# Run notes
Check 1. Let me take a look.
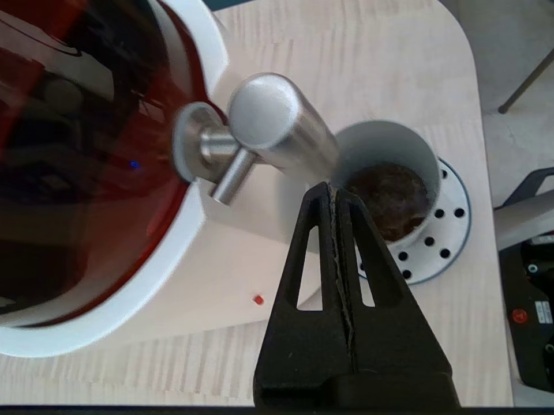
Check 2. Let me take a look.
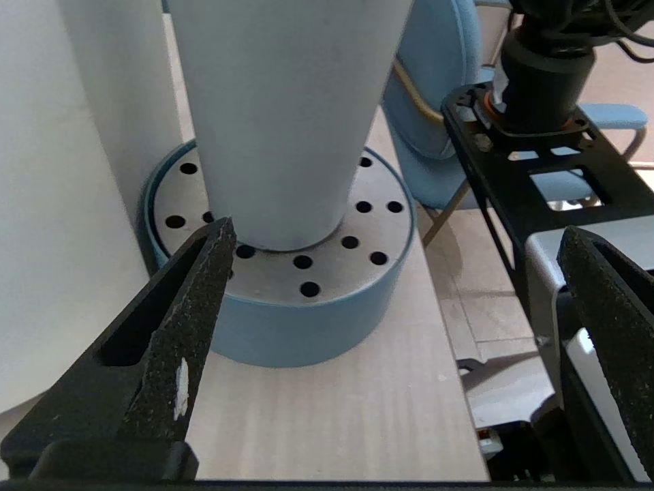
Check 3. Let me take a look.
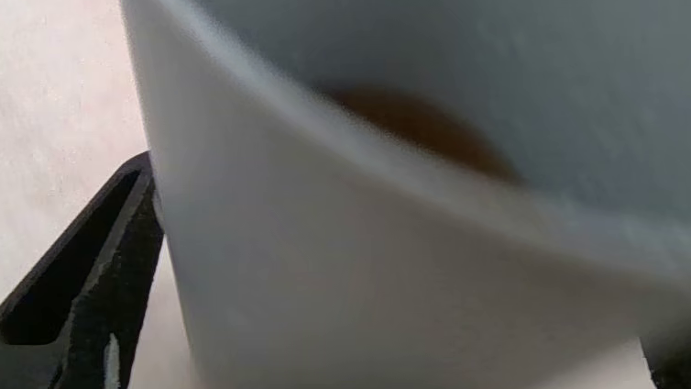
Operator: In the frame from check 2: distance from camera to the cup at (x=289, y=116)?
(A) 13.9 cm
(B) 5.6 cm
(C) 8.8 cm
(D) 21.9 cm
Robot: (A)
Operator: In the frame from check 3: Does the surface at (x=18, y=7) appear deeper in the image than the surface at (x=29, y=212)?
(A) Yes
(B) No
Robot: (A)
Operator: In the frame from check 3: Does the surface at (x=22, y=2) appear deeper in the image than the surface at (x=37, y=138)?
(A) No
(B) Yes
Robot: (B)
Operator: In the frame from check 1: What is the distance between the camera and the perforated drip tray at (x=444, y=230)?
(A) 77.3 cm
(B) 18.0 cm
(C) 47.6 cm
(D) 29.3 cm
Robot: (D)
